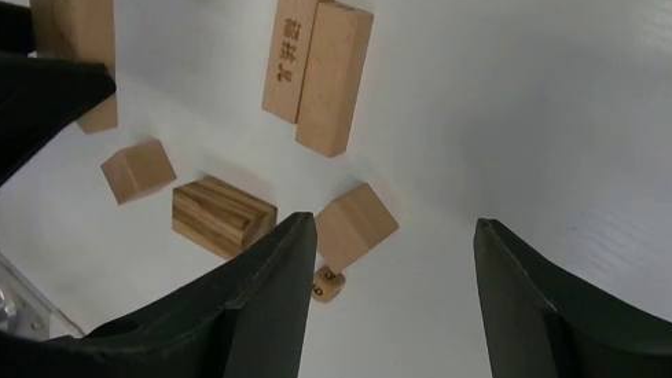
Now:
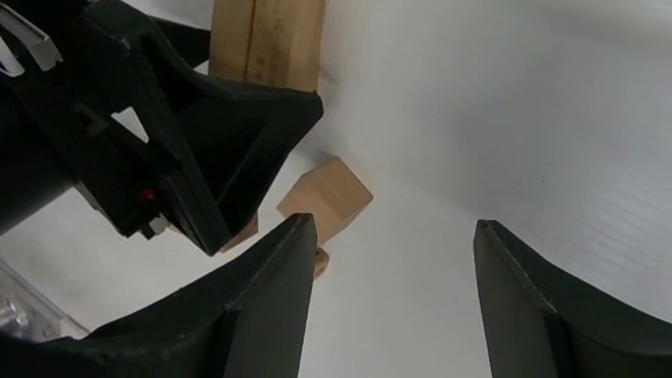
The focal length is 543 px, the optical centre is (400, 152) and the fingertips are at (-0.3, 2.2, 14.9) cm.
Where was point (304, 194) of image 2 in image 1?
[334, 218]
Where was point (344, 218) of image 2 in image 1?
[369, 245]
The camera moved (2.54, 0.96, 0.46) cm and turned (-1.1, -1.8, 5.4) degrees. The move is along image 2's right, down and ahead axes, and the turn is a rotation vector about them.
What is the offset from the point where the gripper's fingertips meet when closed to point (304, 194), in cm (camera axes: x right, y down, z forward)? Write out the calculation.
Same point in image 1: (334, 218)
Lens distortion: small
With the camera's turn undone = (334, 218) rotated by (1.1, 1.8, -5.4) degrees = (357, 212)
Disparity in x = 357 − 304 = 53 px
Pixels from centre = 357 − 400 = -43 px
Depth = (focal length × move right − pixels from centre × move ahead) / disparity = (543 × 2.54 − (-43) × 0.46) / 53 = (1379.22 − (-19.78)) / 53 = 1399 / 53 = 26.4 cm
Right of the camera = (x − centre x) × depth / focal length = (304 − 400) × 26.4 / 543 = -4.7 cm
Down from the camera = (y − centre y) × depth / focal length = (194 − 152) × 26.4 / 543 = 2.0 cm
Offset = (right, down, depth) − fingertips = (-4.7, 2.0, 26.4) − (-0.3, 2.2, 14.9) = (-4.4, -0.2, 11.5) cm
Would closing now pinch that exact spot? no
